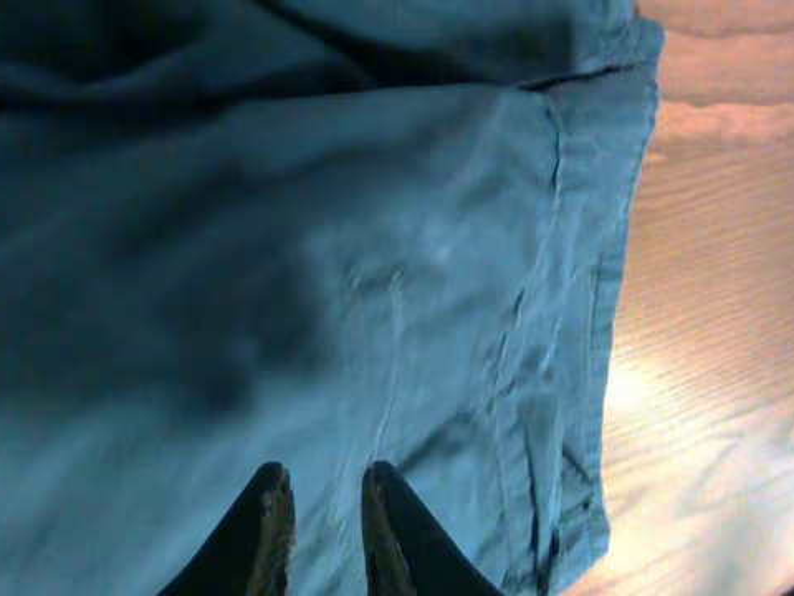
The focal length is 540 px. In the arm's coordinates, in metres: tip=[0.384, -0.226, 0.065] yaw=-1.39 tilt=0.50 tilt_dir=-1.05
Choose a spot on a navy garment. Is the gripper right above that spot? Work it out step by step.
Navy garment: pixel (212, 232)
Going straight down, the gripper lands at: (216, 356)
Offset right in the image ≈ 0.001 m
Offset up in the image ≈ 0.035 m
Image right, in the arm's axes = (cos(yaw), sin(yaw)) = (cos(-1.39), sin(-1.39)) = (0.180, -0.984)
Image up, in the arm's axes = (-sin(yaw), cos(yaw)) = (0.984, 0.180)
Move = offset right × image right + offset up × image up = 0.001 × (0.180, -0.984) + 0.035 × (0.984, 0.180) = (0.035, 0.005) m
Target = tip + move = (0.384, -0.226) + (0.035, 0.005) = (0.419, -0.221) m
Distance to move = √(0.035² + 0.005²) = 0.035 m
Lined up (within 0.02 m)? 0.035 ≥ 0.02, so no
